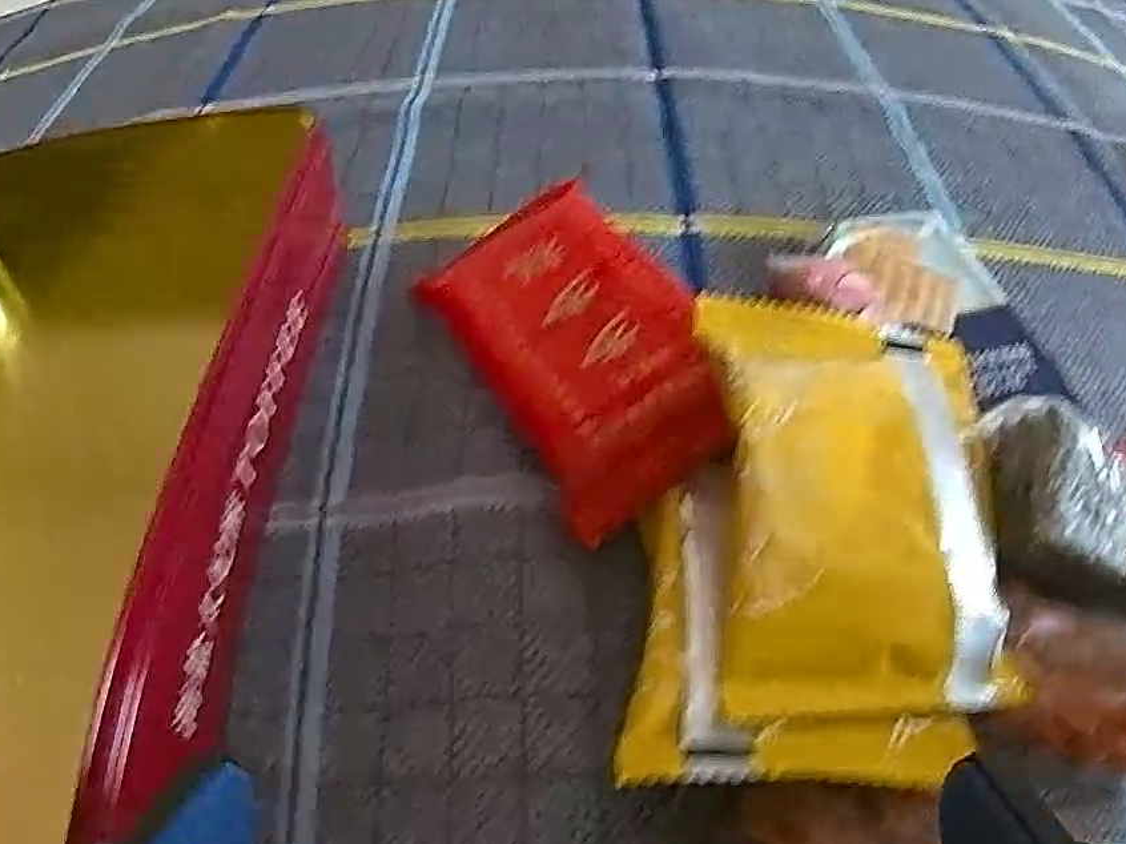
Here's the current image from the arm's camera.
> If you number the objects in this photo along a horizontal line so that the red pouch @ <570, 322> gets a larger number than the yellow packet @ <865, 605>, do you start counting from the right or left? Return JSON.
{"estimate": "right"}
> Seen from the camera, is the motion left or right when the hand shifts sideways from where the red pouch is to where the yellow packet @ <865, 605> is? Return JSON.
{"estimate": "right"}
